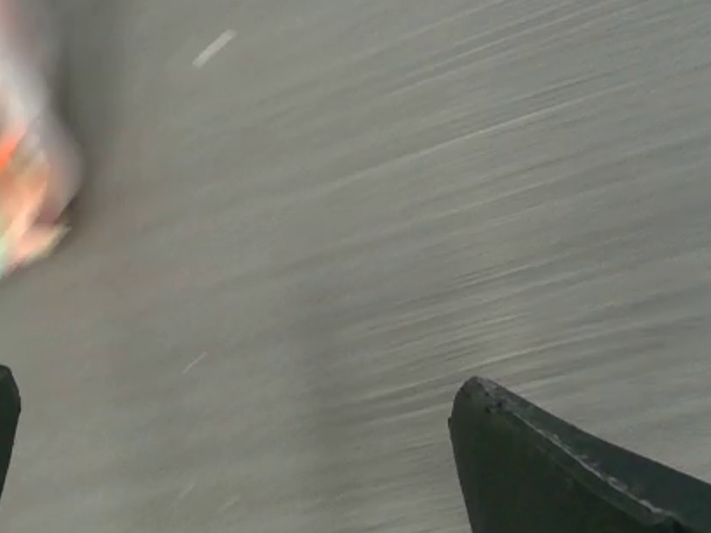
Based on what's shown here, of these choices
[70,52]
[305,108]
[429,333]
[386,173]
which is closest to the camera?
[429,333]

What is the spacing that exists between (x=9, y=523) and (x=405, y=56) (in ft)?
0.93

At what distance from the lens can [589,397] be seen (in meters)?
0.28

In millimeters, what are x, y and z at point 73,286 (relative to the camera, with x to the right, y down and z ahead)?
(-141, 10, 358)

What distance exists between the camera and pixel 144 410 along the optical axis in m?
0.33

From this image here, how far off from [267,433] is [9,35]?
20.6 cm

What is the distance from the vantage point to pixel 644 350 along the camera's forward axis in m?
0.28

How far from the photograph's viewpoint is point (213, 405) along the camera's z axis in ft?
1.05

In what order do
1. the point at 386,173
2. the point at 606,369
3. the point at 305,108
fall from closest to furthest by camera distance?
the point at 606,369 → the point at 386,173 → the point at 305,108

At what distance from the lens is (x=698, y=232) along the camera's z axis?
292 mm

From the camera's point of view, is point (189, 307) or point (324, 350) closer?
point (324, 350)

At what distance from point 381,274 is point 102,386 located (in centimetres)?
14.0

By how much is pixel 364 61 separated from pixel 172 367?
6.52 inches

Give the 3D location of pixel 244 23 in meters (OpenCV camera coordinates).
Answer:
(-0.057, -0.122, 0.379)

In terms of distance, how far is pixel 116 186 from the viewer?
369mm

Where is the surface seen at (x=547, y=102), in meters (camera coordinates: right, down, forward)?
(0.077, -0.066, 0.323)

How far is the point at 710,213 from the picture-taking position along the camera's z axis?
0.29m

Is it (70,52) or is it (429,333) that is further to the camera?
(70,52)

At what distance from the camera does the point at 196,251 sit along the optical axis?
34.5 cm

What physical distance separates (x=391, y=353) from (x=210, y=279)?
9.2cm

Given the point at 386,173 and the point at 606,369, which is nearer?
the point at 606,369

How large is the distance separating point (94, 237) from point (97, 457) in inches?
4.31

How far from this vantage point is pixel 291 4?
375mm
